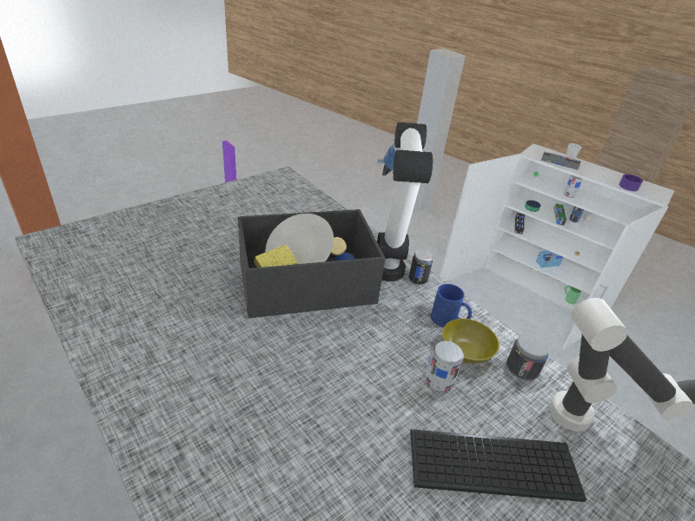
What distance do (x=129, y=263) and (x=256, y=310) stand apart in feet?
1.525

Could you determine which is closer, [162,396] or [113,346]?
[162,396]

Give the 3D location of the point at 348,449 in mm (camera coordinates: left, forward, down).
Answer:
(-3, 1052, 412)

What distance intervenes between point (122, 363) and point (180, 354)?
0.444ft

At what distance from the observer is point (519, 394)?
47.77 inches

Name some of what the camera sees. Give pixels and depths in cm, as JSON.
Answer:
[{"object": "can", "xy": [338, 247], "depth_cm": 136.5}, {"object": "jar", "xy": [420, 267], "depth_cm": 147.8}, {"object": "keyboard", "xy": [494, 465], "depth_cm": 103.4}]

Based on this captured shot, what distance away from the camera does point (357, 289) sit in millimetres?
1380

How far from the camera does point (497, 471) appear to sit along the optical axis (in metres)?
1.026

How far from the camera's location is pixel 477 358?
50.88 inches

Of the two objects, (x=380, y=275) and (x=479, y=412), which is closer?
(x=479, y=412)

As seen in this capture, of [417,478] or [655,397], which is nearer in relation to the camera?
[417,478]

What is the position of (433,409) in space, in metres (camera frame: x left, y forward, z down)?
(-0.207, 1.155, 0.356)

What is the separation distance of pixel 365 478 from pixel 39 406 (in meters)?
1.766

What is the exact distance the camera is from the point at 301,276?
1.297 m

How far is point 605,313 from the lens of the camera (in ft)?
3.124

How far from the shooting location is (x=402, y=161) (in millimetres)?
1214

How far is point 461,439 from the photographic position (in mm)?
1077

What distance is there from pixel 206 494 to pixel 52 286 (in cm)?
80.4
